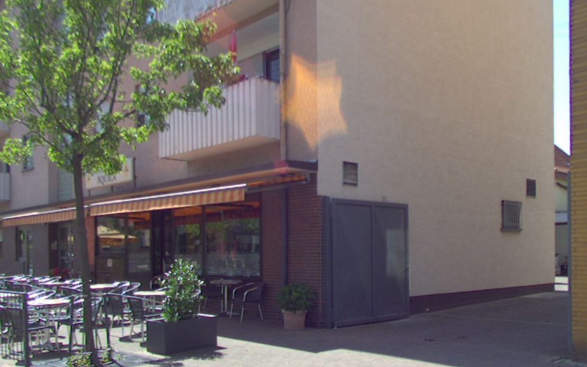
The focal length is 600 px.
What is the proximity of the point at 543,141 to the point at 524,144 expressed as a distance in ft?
4.03

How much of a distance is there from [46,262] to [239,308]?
11719 millimetres

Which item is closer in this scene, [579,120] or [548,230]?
[579,120]

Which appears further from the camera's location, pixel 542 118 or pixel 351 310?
pixel 542 118

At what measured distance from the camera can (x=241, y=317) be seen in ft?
41.2

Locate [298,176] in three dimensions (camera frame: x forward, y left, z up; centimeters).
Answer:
(1184, -12, 13)

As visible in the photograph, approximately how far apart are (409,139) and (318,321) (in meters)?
4.69

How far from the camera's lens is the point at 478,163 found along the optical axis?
1531cm

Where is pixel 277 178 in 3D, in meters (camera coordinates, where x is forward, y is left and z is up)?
(12.35, 0.32, 0.09)

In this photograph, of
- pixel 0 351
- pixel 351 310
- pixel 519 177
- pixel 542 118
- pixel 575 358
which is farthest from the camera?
pixel 542 118

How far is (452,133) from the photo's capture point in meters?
14.6

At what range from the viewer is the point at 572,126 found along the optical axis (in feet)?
25.7

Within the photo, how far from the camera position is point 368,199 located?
12.4m

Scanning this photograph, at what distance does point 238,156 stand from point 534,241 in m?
9.31

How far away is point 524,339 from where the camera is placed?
31.2 ft

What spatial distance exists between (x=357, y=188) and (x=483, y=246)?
495 centimetres

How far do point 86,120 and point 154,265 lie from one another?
28.1ft

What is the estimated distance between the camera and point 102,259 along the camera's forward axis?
18.5 meters

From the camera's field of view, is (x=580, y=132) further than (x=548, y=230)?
No

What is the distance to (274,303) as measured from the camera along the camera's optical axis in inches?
479

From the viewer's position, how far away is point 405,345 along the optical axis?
361 inches

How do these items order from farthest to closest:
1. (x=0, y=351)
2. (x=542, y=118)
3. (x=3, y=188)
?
1. (x=3, y=188)
2. (x=542, y=118)
3. (x=0, y=351)

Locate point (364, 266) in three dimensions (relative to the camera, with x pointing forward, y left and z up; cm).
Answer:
(1182, -143, -162)
